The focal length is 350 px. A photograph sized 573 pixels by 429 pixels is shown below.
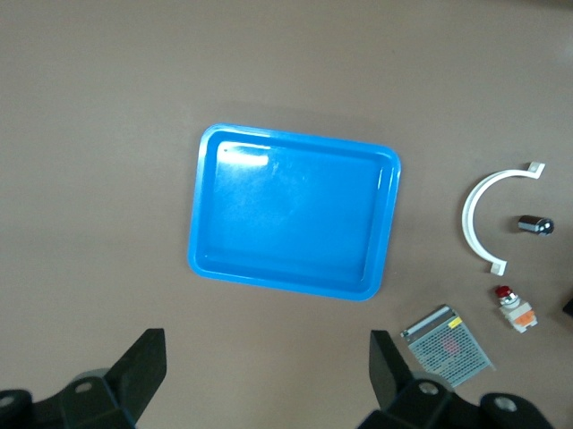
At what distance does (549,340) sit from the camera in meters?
0.621

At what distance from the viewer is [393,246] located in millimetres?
613

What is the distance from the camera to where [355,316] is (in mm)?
631

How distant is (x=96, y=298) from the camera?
2.119 feet

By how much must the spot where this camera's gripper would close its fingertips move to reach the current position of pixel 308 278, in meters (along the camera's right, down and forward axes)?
(0.044, 0.044, 0.453)

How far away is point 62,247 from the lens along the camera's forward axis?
636mm

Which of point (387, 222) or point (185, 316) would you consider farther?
point (185, 316)

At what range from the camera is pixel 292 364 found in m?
0.646

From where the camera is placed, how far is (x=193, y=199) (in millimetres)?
591

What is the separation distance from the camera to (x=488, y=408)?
0.094m

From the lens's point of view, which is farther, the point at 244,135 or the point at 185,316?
the point at 185,316

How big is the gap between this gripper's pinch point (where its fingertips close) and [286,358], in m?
0.521

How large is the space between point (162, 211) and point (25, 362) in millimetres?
410

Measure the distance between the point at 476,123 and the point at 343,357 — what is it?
0.475m

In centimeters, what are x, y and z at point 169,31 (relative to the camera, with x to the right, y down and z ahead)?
(-20.3, -31.7, 58.4)

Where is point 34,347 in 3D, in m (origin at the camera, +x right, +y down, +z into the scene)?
(-0.491, 0.249, 0.663)

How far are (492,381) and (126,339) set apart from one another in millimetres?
688

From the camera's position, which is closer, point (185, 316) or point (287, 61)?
point (287, 61)

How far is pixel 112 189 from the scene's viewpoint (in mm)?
620

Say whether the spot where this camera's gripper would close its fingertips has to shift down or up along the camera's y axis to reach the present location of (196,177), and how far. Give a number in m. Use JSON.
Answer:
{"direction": "up", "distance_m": 0.132}

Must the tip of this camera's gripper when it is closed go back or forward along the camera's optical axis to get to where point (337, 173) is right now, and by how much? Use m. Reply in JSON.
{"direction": "forward", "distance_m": 0.435}

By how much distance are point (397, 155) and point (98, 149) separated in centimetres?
52.7

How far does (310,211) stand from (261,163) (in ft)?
0.390

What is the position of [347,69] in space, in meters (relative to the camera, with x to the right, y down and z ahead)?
(0.098, -0.250, 0.580)

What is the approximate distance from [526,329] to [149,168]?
2.416ft
